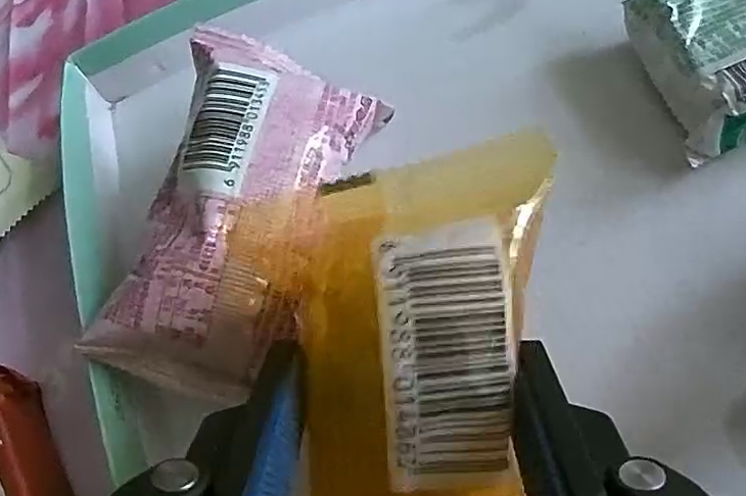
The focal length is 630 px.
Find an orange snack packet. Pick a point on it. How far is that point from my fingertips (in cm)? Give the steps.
Where the fingertips would meet: pixel (400, 363), depth: about 13.1 cm
Orange snack packet: pixel (438, 365), depth: about 10.4 cm
Ahead = object depth - fingertip depth = 10.4 - 13.1 = -2.7 cm
Right of the fingertips: about 0.7 cm
Down from the fingertips: about -0.7 cm
Total distance = sqrt(ahead^2 + right^2 + down^2) = sqrt((-2.7)^2 + 0.7^2 + (-0.7)^2) = 2.9 cm
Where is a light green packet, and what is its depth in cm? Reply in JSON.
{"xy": [730, 54], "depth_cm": 16.4}
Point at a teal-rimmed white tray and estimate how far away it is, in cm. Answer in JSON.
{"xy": [77, 233], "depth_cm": 17.0}
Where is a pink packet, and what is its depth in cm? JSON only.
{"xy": [240, 233], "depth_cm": 14.7}
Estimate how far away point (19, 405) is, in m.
0.16
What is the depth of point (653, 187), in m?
0.18
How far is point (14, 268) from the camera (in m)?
0.20
